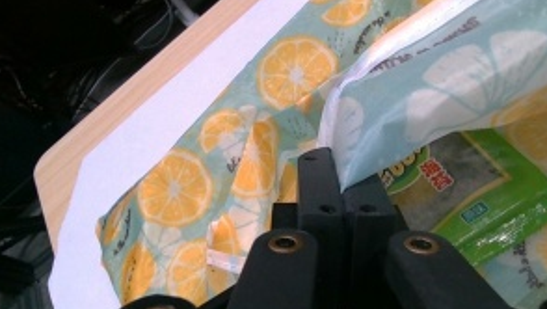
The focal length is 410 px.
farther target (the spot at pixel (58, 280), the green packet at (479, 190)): The spot at pixel (58, 280)
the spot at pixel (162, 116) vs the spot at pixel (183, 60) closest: The spot at pixel (162, 116)
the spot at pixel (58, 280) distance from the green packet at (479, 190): 32.2 cm
